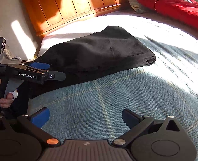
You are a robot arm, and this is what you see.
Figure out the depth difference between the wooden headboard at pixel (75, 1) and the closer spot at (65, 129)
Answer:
about 55.9 cm
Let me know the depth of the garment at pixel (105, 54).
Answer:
about 28.5 cm
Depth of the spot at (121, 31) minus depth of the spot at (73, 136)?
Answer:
about 22.3 cm
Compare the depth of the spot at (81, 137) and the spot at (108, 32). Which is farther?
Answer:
the spot at (108, 32)
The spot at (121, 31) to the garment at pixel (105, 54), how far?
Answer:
about 17.2 cm
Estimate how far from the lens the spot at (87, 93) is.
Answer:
about 23.1 cm
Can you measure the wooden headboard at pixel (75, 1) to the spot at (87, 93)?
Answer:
about 85.3 cm
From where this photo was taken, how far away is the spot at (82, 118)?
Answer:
about 18.9 cm
